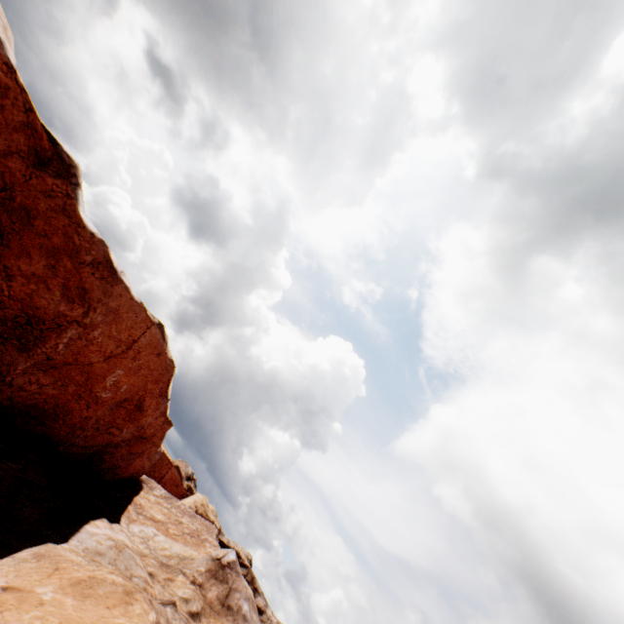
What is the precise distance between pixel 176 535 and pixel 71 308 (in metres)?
20.4

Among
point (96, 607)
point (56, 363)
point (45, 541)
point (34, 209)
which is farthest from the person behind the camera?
point (56, 363)

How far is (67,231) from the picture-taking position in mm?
13289

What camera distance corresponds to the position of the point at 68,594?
942cm

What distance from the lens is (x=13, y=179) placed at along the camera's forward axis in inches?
490

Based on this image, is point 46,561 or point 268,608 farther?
point 268,608

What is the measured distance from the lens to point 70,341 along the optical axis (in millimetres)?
14922

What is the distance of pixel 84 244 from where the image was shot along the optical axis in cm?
1356

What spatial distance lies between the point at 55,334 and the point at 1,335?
78.5 inches

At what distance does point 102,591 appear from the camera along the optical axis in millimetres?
10273

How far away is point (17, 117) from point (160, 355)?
42.1 ft

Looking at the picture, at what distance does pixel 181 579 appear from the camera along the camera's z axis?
726 inches

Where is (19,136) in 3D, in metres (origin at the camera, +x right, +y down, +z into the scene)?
(-11.30, -6.81, 12.08)

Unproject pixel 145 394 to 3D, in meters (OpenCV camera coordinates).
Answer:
(-11.16, 5.53, 20.94)

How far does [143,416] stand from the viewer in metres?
22.6

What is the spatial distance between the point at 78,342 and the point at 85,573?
946 centimetres

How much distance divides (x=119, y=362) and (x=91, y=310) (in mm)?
4027

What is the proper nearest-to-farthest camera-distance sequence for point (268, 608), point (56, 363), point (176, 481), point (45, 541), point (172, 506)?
point (45, 541) → point (56, 363) → point (172, 506) → point (176, 481) → point (268, 608)

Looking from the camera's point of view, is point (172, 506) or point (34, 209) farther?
point (172, 506)

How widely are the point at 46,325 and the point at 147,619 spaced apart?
478 inches

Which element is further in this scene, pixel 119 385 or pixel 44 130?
pixel 119 385

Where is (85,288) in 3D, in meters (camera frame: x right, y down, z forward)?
(-10.26, -1.08, 14.12)

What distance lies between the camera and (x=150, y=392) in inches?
832
